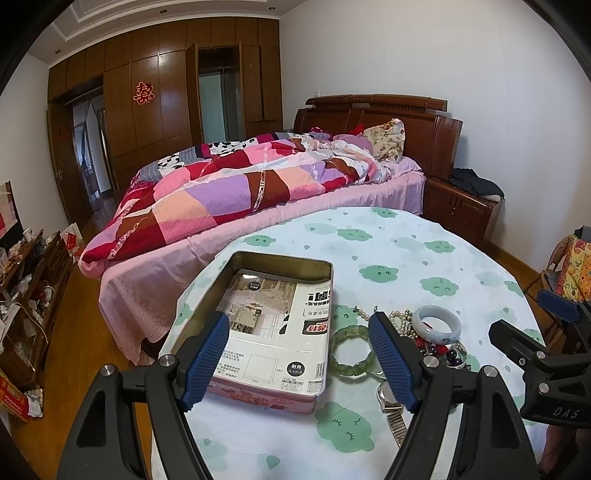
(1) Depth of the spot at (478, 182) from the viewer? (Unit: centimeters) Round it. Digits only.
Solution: 116
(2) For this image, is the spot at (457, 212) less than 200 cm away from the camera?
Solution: yes
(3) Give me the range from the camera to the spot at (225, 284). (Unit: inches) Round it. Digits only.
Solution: 13
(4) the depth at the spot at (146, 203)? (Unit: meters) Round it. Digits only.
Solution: 0.90
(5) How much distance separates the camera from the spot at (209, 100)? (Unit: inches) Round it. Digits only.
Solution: 120
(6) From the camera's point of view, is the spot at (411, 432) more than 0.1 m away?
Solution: no
